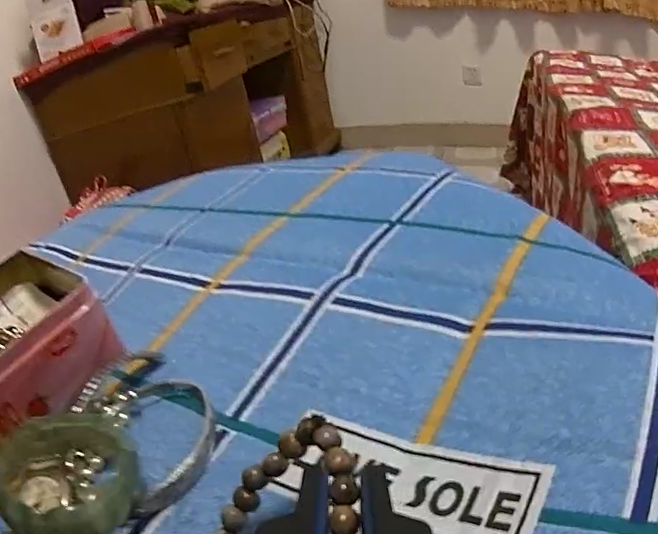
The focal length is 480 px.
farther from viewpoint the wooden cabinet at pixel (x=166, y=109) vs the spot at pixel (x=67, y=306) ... the wooden cabinet at pixel (x=166, y=109)
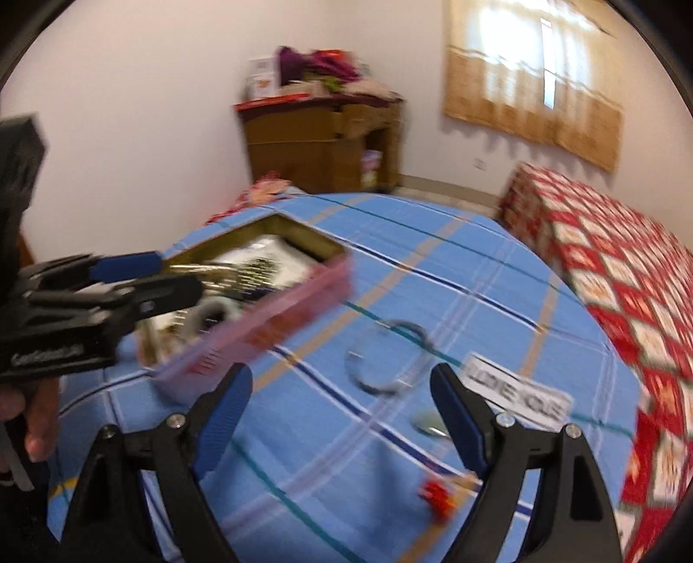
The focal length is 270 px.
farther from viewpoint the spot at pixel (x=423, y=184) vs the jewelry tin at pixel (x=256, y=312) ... the spot at pixel (x=423, y=184)
